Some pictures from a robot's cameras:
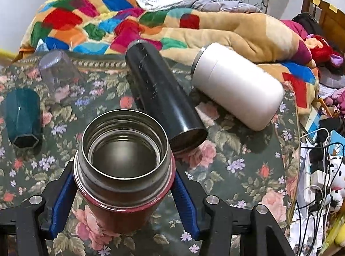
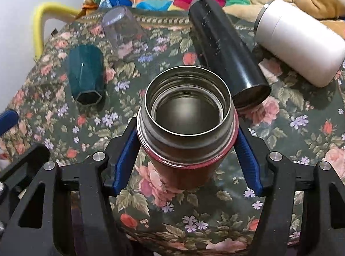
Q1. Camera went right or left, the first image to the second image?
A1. left

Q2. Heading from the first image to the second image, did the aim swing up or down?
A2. down

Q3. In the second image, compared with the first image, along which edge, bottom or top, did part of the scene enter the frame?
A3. bottom

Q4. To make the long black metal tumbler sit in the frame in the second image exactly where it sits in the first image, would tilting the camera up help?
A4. yes

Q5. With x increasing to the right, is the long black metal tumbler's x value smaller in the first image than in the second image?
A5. yes

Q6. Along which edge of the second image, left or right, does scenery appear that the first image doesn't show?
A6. left

